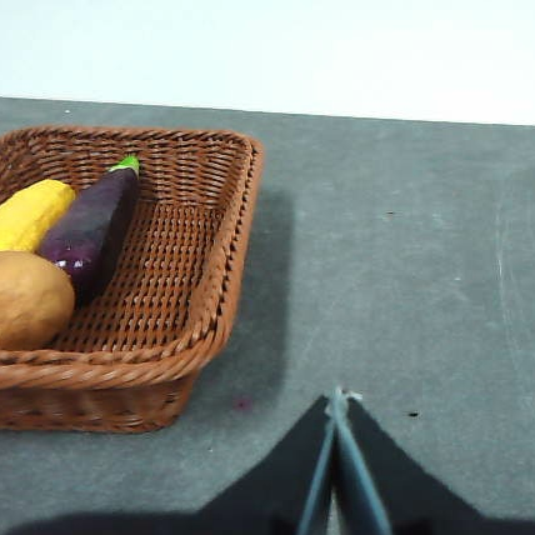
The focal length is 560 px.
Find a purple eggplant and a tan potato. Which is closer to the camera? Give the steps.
Purple eggplant: at (84, 243), depth ≈ 32.0 cm
Tan potato: at (0, 300), depth ≈ 25.3 cm
Compare the depths: 25.3 < 32.0
Answer: tan potato
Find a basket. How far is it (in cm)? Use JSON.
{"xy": [120, 371], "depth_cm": 21.7}
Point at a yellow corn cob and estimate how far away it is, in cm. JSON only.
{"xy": [16, 225], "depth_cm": 32.9}
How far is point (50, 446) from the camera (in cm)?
26.1
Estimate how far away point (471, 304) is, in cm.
37.7
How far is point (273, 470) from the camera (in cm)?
9.1
